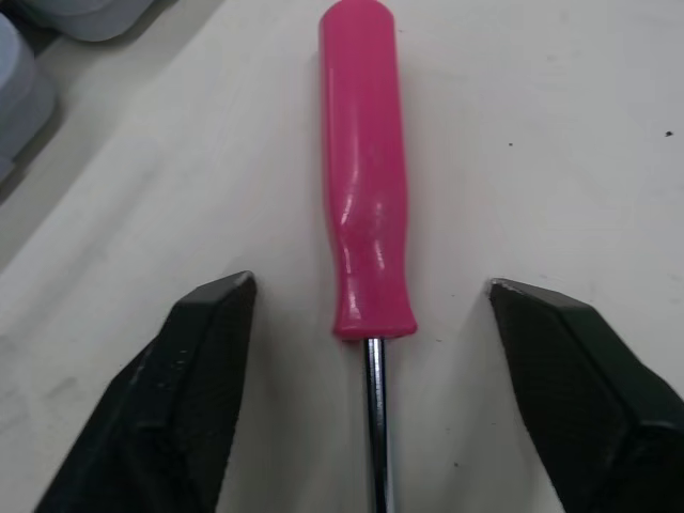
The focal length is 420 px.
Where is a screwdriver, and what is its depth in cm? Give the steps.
Position in the image: (363, 160)
Opposite edges: (335, 258), (404, 253)
Apparent size = sqrt((404 - 335)^2 + (258 - 253)^2) = 69 px
Real size: about 1.6 cm
Distance from the camera = focal length * real size / apparent size = 420 * 1.6 / 69 = 9.7 cm
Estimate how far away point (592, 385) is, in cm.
6.3
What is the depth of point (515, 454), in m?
0.09
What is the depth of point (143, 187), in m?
0.11
